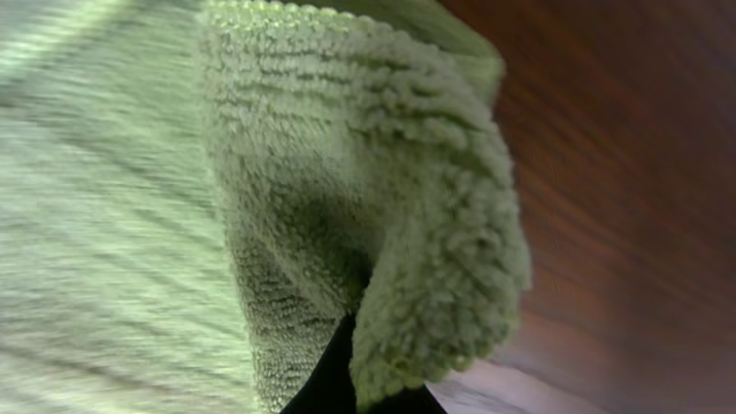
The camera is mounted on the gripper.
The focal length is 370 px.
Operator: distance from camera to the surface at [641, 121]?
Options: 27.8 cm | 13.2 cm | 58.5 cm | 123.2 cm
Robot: 13.2 cm
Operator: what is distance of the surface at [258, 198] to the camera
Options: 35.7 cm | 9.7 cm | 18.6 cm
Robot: 9.7 cm
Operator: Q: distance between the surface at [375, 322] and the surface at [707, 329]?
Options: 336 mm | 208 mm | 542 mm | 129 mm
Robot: 208 mm
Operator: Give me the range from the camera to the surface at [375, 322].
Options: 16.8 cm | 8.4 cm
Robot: 8.4 cm
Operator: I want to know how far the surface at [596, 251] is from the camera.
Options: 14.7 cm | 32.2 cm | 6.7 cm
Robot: 14.7 cm
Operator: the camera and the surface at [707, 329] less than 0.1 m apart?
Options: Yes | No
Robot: No
